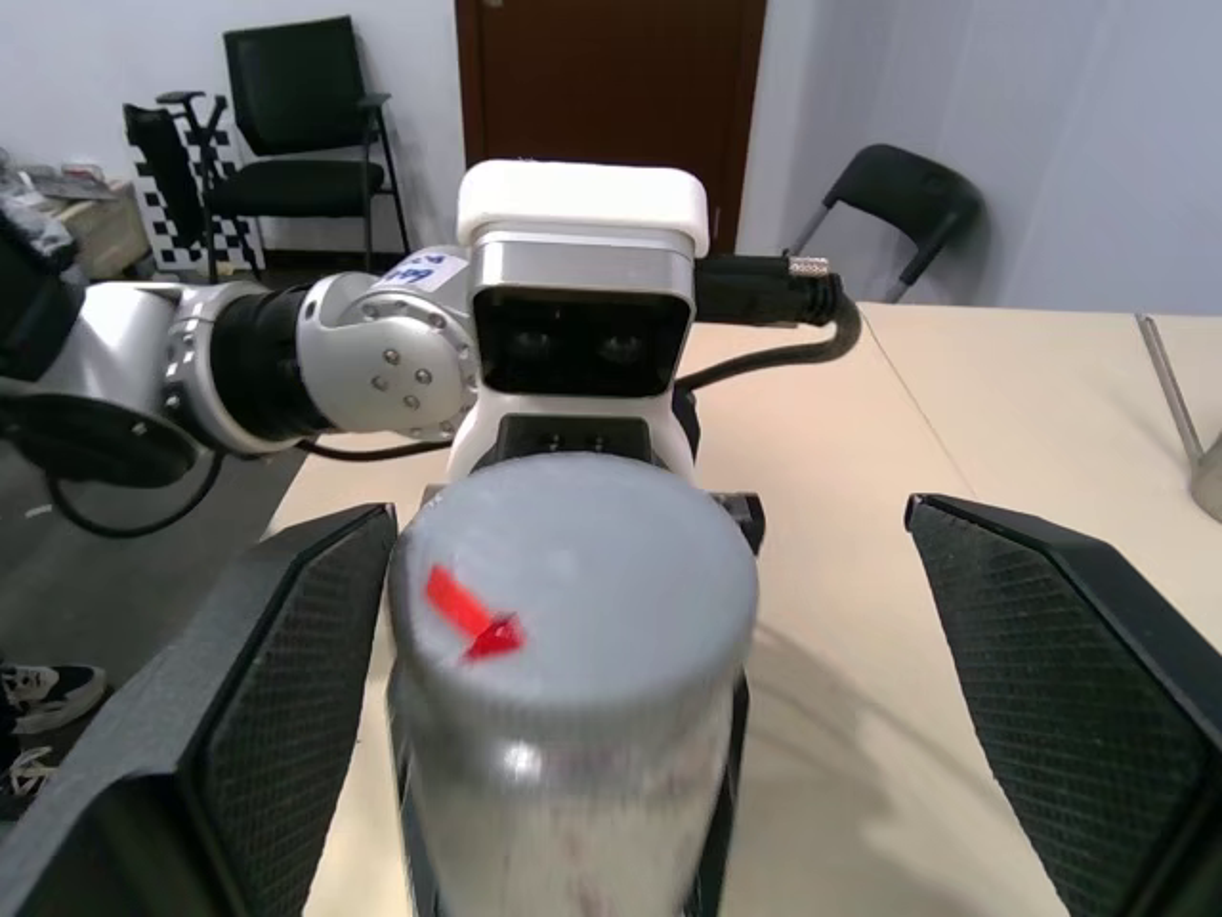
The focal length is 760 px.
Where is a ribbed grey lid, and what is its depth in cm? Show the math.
Position in the image: (617, 562)
Edge pixels: (393, 605), (754, 576)
Size in the image = √((754 − 393)² + (605 − 576)²) = 362 px
Real size ≈ 4.6 cm
Depth = focal length × real size / size in the image = 760 × 4.6 / 362 = 9.7 cm
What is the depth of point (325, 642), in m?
0.076
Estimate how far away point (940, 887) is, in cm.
25.8
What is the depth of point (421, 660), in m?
0.087
